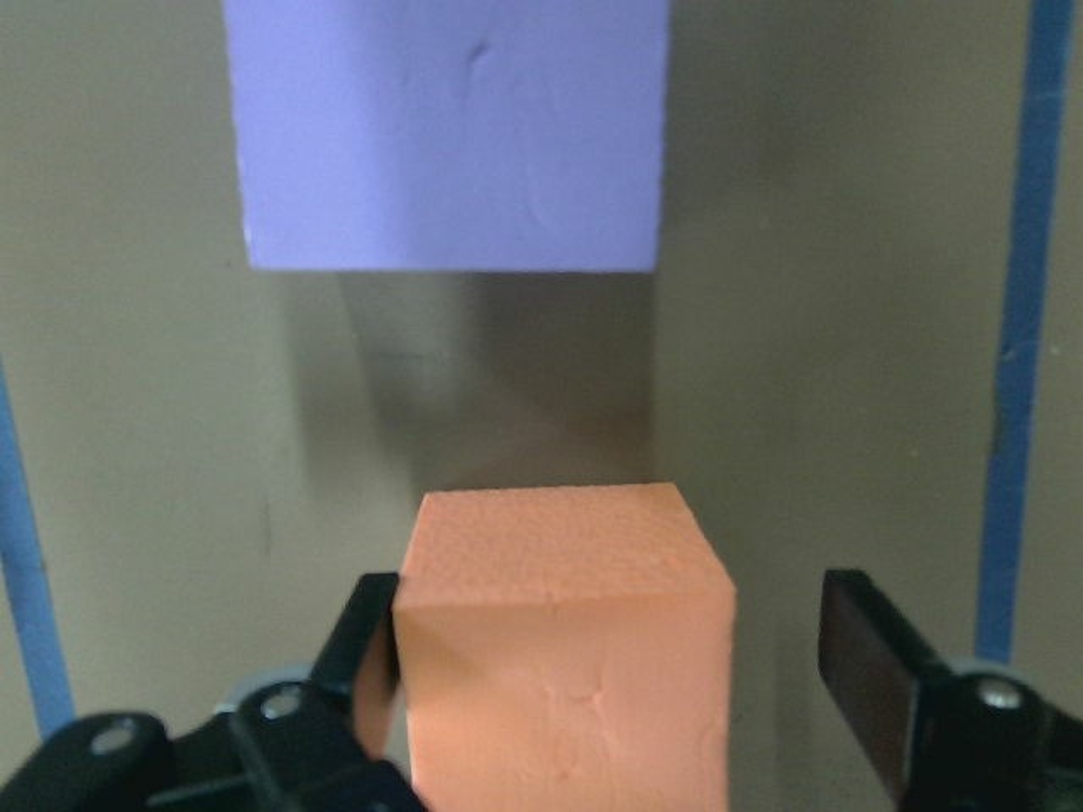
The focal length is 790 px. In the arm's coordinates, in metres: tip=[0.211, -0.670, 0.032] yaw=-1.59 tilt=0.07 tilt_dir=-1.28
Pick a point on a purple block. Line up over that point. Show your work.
Purple block: at (418, 134)
Spot straight below the gripper: (612, 596)
Offset right in the picture ≈ -0.032 m
Offset up in the picture ≈ 0.084 m
Picture right, in the arm's axes = (cos(yaw), sin(yaw)) = (cos(-1.59), sin(-1.59)) = (-0.019, -1.000)
Picture up, in the arm's axes = (-sin(yaw), cos(yaw)) = (1.000, -0.019)
Move = offset right * picture right + offset up * picture up = -0.032 * (-0.019, -1.000) + 0.084 * (1.000, -0.019) = (0.085, 0.030) m
Target = tip + move = (0.211, -0.670) + (0.085, 0.030) = (0.296, -0.640) m
Length of the move = sqrt(0.085^2 + 0.030^2) = 0.090 m
Lined up before moving (within 0.02 m)? 0.090 >= 0.02, so no
